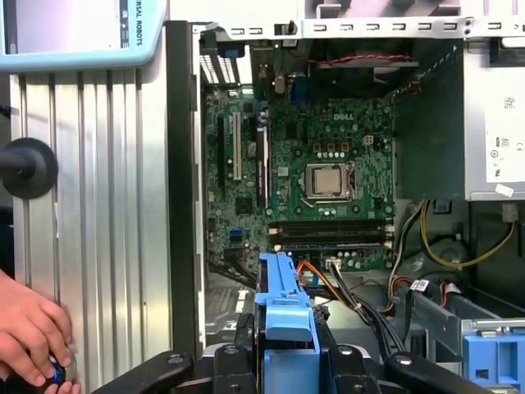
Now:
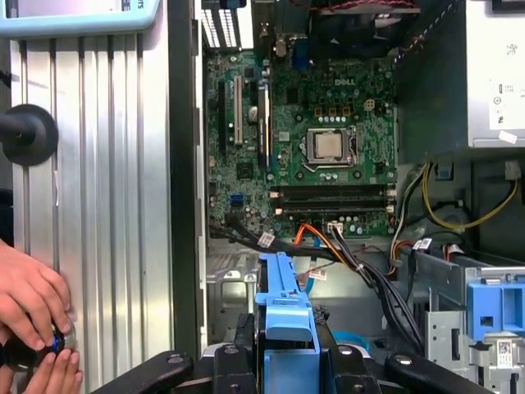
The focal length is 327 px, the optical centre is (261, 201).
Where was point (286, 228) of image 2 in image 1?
hidden
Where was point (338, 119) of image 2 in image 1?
[337, 155]
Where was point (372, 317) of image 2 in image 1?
[369, 348]
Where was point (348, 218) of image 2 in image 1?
[346, 254]
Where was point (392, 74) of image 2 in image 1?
[391, 108]
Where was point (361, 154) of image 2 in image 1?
[359, 189]
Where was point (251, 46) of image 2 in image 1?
[250, 81]
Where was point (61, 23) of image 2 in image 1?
[60, 59]
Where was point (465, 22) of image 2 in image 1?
[463, 75]
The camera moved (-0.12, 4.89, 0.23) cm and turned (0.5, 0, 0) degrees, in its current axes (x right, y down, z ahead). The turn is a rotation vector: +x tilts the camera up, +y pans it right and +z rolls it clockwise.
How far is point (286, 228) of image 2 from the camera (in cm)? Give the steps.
In image 1: hidden, so can't triangulate
Depth ≈ 42.1 cm
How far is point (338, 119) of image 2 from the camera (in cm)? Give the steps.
In image 1: (337, 155)
Lens distortion: small
With the camera's turn undone = (337, 155) rotated by (-0.5, 0, 0) degrees = (337, 158)
Parallax in y = 158 − 119 = 39 px
Pixels from centre = 158 − 201 = -43 px
Depth = (focal length × move down − pixels from centre × move ahead) ÷ parallax = (327 × 4.89 − (-43) × 0.23) ÷ 39 = (1599.03 − (-9.89)) ÷ 39 = 1608.92 ÷ 39 = 41.3 cm
